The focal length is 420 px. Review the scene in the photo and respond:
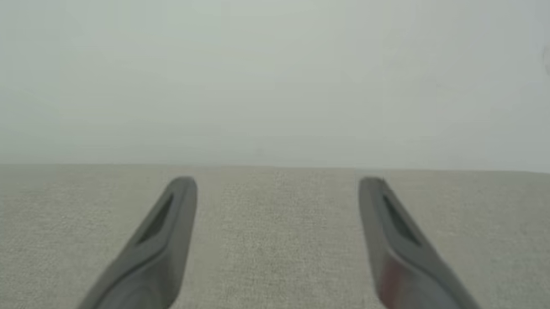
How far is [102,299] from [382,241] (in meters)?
0.056

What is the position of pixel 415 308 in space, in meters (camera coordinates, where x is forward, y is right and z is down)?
(0.074, 0.026, 0.028)

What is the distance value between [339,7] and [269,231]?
14.36 inches

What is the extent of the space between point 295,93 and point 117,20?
0.306m

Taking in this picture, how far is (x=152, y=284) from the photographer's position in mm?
77

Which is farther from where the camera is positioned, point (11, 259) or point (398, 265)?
point (11, 259)

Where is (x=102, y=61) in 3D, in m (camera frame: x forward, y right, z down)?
(0.685, -0.289, -0.155)

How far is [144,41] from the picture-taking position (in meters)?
0.662

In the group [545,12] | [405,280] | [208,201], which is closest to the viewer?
[405,280]

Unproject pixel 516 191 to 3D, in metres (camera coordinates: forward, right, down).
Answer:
(0.468, 0.278, 0.043)

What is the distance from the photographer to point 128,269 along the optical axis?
76 millimetres

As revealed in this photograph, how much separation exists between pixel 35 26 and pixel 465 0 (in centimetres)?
66.9

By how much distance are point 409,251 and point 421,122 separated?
2.032 feet

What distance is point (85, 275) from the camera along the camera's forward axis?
13.97 inches

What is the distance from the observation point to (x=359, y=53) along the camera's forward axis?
627 mm

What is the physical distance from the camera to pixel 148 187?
1.640ft

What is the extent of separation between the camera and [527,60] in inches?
23.50

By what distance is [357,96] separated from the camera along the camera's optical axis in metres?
0.657

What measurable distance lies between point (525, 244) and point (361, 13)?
0.383 m

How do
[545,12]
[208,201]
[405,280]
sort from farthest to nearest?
[545,12], [208,201], [405,280]

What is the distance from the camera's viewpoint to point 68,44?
0.680 meters

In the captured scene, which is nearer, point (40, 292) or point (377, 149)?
point (40, 292)
